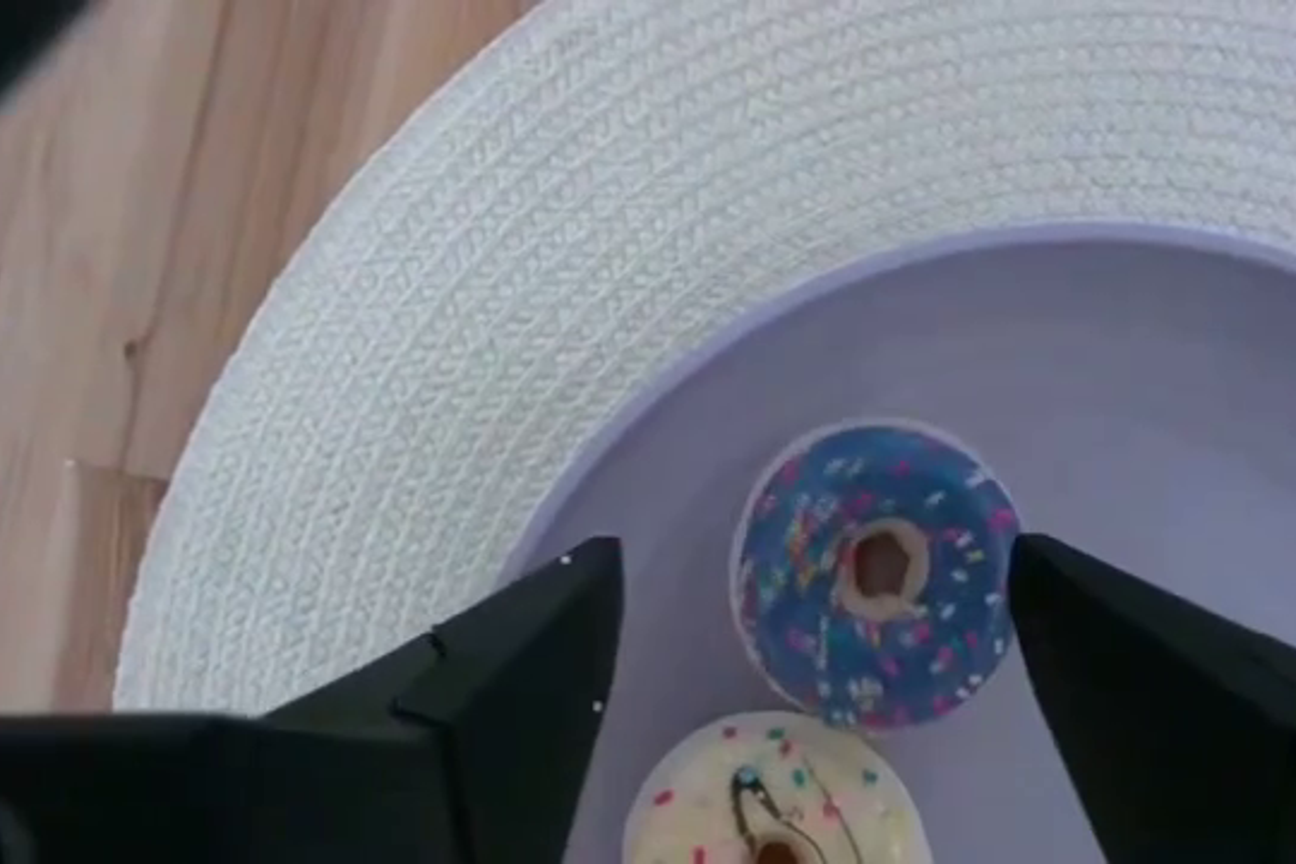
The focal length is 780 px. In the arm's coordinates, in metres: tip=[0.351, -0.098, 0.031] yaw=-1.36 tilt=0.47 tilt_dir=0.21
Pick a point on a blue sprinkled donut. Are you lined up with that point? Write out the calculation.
Blue sprinkled donut: pixel (874, 572)
Going straight down, the gripper lands at: (817, 573)
Gap right in the image ≈ 0.009 m
Gap up in the image ≈ 0.000 m
Image right, in the arm's axes = (cos(yaw), sin(yaw)) = (cos(-1.36), sin(-1.36)) = (0.209, -0.978)
Image up, in the arm's axes = (-sin(yaw), cos(yaw)) = (0.978, 0.209)
Move = gap right × image right + gap up × image up = 0.009 × (0.209, -0.978) + 0.000 × (0.978, 0.209) = (0.002, -0.009) m
Goal = tip + move = (0.351, -0.098) + (0.002, -0.009) = (0.353, -0.107) m
Length of the move = √(0.002² + (-0.009)²) = 0.009 m
Lined up (within 0.02 m)? 0.009 < 0.02, so yes
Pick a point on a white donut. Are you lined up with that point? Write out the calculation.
White donut: pixel (752, 800)
Going straight down, the gripper lands at: (817, 573)
Gap right in the image ≈ -0.009 m
Gap up in the image ≈ -0.035 m
Image right, in the arm's axes = (cos(yaw), sin(yaw)) = (cos(-1.36), sin(-1.36)) = (0.209, -0.978)
Image up, in the arm's axes = (-sin(yaw), cos(yaw)) = (0.978, 0.209)
Move = gap right × image right + gap up × image up = -0.009 × (0.209, -0.978) + (-0.035) × (0.978, 0.209) = (-0.036, 0.001) m
Goal = tip + move = (0.351, -0.098) + (-0.036, 0.001) = (0.315, -0.097) m
Length of the move = √((-0.036)² + 0.001²) = 0.036 m
Lined up (within 0.02 m)? 0.036 ≥ 0.02, so no
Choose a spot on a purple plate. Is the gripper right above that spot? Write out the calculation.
Purple plate: pixel (1249, 457)
Going straight down, the gripper lands at: (817, 573)
Gap right in the image ≈ 0.075 m
Gap up in the image ≈ 0.019 m
Image right, in the arm's axes = (cos(yaw), sin(yaw)) = (cos(-1.36), sin(-1.36)) = (0.209, -0.978)
Image up, in the arm's axes = (-sin(yaw), cos(yaw)) = (0.978, 0.209)
Move = gap right × image right + gap up × image up = 0.075 × (0.209, -0.978) + 0.019 × (0.978, 0.209) = (0.034, -0.069) m
Goal = tip + move = (0.351, -0.098) + (0.034, -0.069) = (0.385, -0.167) m
Length of the move = √(0.034² + (-0.069)²) = 0.077 m
Lined up (within 0.02 m)? 0.077 ≥ 0.02, so no
